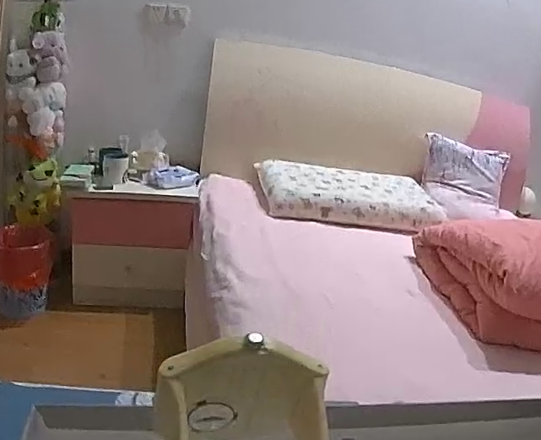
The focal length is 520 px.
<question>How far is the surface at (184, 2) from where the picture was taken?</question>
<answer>193 centimeters</answer>
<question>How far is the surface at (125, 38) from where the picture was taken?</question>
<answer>193 centimeters</answer>
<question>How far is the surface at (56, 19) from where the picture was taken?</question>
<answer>171 centimeters</answer>
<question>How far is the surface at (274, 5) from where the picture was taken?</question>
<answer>200 centimeters</answer>
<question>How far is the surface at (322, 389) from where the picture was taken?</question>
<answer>12 centimeters</answer>
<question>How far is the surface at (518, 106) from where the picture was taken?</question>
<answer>221 centimeters</answer>
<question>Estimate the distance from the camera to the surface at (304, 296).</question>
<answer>119 centimeters</answer>
